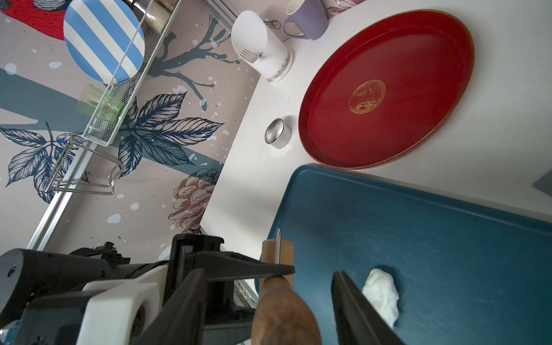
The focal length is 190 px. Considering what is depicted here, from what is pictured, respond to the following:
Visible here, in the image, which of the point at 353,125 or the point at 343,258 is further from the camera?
the point at 353,125

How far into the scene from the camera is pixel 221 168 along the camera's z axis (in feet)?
2.63

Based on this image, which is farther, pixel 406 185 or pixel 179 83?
pixel 179 83

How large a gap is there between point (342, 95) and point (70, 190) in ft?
2.34

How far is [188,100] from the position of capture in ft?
2.26

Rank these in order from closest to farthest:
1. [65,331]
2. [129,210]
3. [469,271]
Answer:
[65,331] < [469,271] < [129,210]

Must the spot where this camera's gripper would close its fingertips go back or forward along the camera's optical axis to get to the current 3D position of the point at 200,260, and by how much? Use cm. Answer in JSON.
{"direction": "forward", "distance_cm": 6.7}

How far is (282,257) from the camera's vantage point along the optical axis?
188mm

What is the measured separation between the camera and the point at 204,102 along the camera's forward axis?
0.72 meters

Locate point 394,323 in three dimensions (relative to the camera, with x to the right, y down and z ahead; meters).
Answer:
(0.145, 0.177, 0.239)

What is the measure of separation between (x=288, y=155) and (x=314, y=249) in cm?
22.3

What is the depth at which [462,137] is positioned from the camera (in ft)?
0.85

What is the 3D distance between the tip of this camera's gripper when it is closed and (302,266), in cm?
28.7

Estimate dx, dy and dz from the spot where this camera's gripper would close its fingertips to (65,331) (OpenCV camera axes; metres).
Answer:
(-0.092, 0.014, -0.012)

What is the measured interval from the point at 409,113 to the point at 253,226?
396mm

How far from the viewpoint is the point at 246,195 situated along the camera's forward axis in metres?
0.56

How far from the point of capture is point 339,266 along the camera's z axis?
1.011 feet

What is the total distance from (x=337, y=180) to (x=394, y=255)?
144 mm

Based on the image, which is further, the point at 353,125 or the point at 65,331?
the point at 353,125

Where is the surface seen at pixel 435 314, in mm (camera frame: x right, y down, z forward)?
(180, 153, 219)

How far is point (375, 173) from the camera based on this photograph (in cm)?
32.5

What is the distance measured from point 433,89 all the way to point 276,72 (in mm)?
441

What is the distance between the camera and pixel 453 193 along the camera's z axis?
24.7cm

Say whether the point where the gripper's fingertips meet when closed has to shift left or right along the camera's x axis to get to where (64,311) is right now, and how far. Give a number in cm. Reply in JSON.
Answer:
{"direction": "left", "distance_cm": 9.5}

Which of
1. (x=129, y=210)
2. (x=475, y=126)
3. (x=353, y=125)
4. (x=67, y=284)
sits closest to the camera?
(x=67, y=284)

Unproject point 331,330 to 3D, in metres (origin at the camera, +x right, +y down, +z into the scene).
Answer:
(0.018, 0.051, 0.066)

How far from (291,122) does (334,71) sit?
0.16 m
